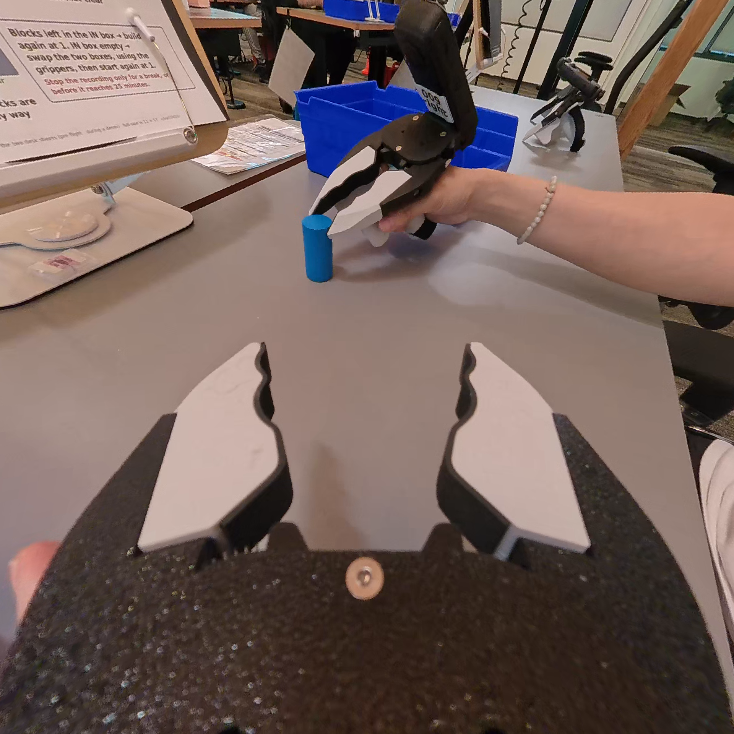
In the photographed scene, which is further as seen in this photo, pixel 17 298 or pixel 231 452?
pixel 17 298

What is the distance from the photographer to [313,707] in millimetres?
37

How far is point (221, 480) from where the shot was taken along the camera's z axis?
68mm

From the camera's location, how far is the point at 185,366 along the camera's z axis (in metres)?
0.252

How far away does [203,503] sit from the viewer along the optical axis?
0.209 ft

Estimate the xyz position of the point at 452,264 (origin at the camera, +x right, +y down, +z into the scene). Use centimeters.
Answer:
(10.7, -12.9, 38.8)

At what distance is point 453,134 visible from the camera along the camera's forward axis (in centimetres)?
28.6

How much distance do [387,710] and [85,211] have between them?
524mm

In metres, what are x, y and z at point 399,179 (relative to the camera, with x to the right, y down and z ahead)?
(0.030, -0.175, 0.288)

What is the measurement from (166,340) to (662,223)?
0.470 meters

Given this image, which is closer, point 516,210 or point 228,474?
point 228,474

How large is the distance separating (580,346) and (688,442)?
0.163 metres

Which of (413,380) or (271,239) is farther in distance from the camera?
(271,239)

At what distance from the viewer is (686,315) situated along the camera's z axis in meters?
1.578

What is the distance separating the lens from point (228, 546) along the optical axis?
2.45 inches

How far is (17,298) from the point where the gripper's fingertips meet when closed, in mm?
342

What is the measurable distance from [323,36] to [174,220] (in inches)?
131.64

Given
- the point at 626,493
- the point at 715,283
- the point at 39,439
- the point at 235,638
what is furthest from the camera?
the point at 715,283

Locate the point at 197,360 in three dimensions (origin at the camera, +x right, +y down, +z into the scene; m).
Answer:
(-0.141, -0.005, 0.256)

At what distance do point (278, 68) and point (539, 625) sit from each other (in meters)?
3.811

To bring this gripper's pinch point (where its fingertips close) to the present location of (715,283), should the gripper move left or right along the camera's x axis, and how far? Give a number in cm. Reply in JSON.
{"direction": "right", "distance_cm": 33.4}

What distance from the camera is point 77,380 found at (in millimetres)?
234

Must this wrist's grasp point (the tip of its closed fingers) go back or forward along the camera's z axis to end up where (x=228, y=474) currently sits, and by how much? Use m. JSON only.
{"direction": "back", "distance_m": 0.074}

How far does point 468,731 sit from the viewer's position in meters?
0.036

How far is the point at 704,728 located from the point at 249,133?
82.7 centimetres

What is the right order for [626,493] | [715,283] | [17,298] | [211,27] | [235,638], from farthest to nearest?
1. [211,27]
2. [715,283]
3. [17,298]
4. [626,493]
5. [235,638]

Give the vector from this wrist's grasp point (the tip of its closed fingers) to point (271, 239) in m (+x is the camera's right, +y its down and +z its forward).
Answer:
(-0.119, -0.148, 0.240)
